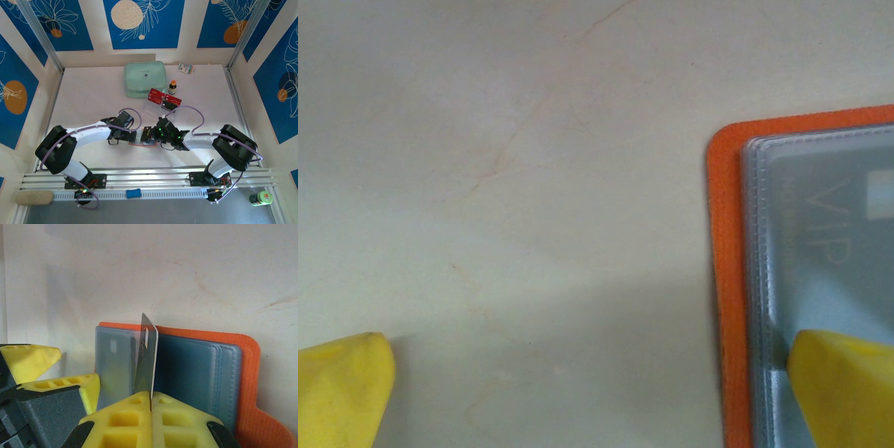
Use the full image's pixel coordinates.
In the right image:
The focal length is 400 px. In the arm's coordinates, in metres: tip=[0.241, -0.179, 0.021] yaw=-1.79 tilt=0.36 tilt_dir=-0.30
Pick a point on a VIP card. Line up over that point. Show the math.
VIP card: at (841, 230)
Where the gripper would land: (589, 339)
Error right in the image ≈ 0.057 m
Error up in the image ≈ 0.028 m
Image right, in the arm's axes = (cos(yaw), sin(yaw)) = (cos(-1.79), sin(-1.79)) = (-0.217, -0.976)
Image up, in the arm's axes = (-sin(yaw), cos(yaw)) = (0.976, -0.217)
Move = error right * image right + error up * image up = 0.057 * (-0.217, -0.976) + 0.028 * (0.976, -0.217) = (0.015, -0.062) m
Goal = tip + move = (0.241, -0.179) + (0.015, -0.062) = (0.256, -0.241) m
Length of the move = sqrt(0.015^2 + (-0.062)^2) = 0.064 m
Lined up before the move (within 0.02 m)? 0.064 >= 0.02, so no
